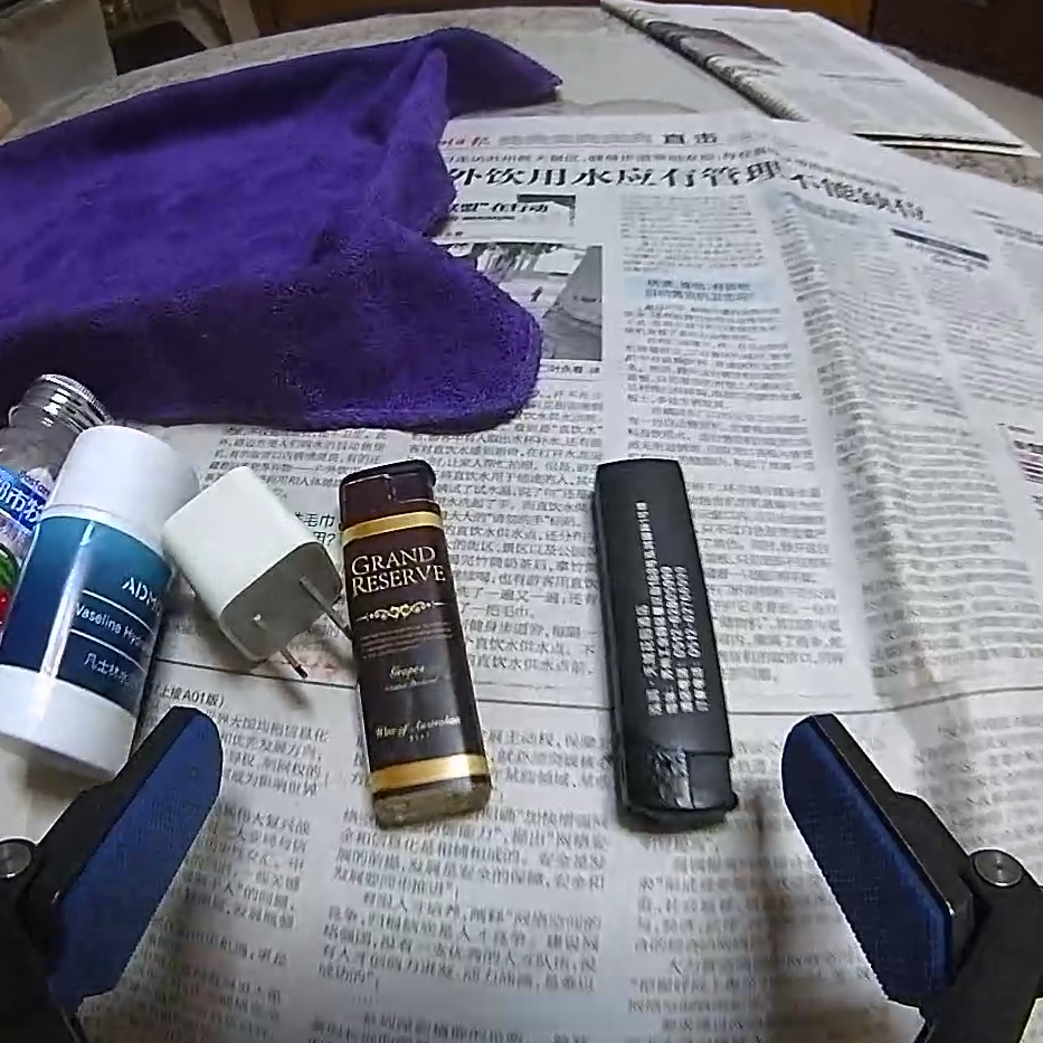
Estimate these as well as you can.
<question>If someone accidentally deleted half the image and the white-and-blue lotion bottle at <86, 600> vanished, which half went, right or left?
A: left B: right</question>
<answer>A</answer>
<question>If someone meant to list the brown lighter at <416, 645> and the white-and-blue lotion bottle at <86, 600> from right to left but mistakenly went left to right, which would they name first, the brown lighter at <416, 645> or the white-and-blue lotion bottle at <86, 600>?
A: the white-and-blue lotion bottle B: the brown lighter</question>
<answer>A</answer>
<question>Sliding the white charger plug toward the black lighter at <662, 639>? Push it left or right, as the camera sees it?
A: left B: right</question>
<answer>B</answer>
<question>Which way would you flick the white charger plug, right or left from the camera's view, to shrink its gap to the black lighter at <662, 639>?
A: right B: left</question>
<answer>A</answer>
